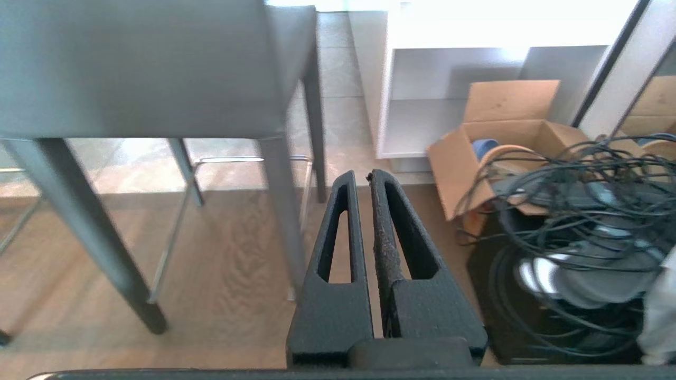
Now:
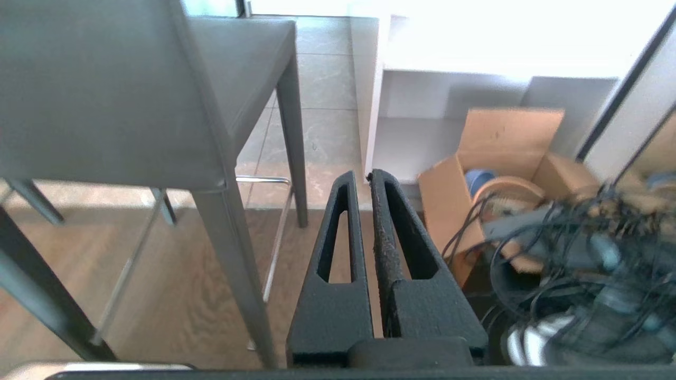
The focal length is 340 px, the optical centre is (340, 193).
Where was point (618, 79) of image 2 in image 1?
[607, 47]
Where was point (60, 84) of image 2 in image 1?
[165, 45]
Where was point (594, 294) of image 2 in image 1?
[594, 223]
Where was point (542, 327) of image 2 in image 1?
[550, 256]
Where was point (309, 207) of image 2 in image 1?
[327, 184]
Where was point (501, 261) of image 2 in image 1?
[509, 207]
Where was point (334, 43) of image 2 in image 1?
[334, 36]
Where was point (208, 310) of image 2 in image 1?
[243, 277]
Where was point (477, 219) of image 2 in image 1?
[485, 179]
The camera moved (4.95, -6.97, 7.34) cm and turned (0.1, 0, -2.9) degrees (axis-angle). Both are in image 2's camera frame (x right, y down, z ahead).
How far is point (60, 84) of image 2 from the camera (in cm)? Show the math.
Same point in image 1: (165, 45)
Lens distortion: small
Without the rotation = (165, 45) rotated by (-0.1, 0, 2.9) degrees = (173, 37)
Disparity in x = 173 - 60 = 113 px
Pixels from centre = 173 - 340 = -167 px
Depth = (focal length * move right - pixels from centre * move ahead) / disparity = (340 * 4.95 - (-167) * 7.34) / 113 = (1683 - (-1225.78)) / 113 = 2908.78 / 113 = 25.7 cm
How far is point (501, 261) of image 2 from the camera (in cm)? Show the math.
Same point in image 1: (509, 207)
Lens distortion: small
Without the rotation = (509, 207) rotated by (-0.1, 0, 2.9) degrees = (508, 216)
Disparity in y = 216 - 261 = -45 px
Pixels from centre = 216 - 193 = 23 px
Depth = (focal length * move down - pixels from centre * move ahead) / disparity = (340 * (-6.97) - 23 * 7.34) / (-45) = (-2369.8 - 168.82) / (-45) = -2538.62 / (-45) = 56.4 cm
